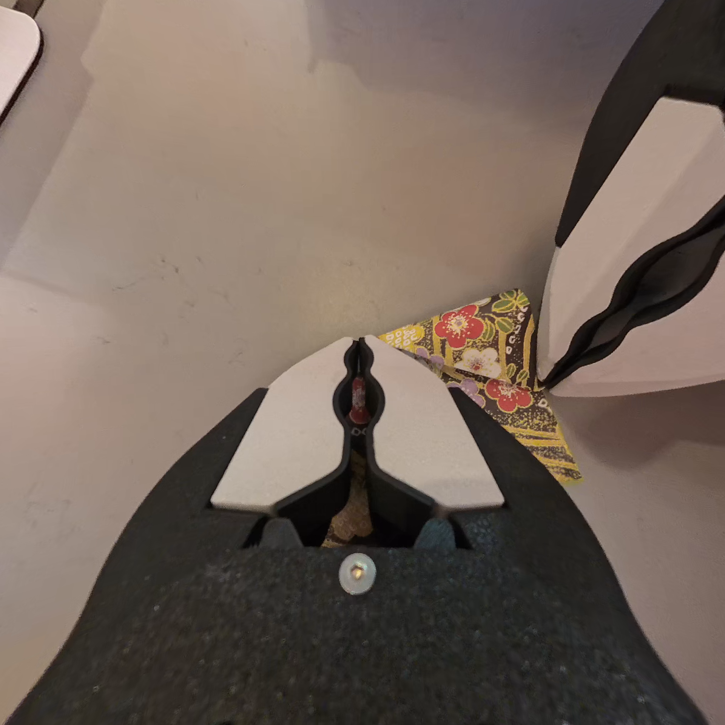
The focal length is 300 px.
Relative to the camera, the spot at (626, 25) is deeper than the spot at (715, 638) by 1.5 in.
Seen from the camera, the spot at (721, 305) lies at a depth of 3.1 in.
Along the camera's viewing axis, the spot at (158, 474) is 6.2 in out.
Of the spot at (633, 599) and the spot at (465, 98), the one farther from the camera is the spot at (465, 98).
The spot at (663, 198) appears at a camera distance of 3.2 in.
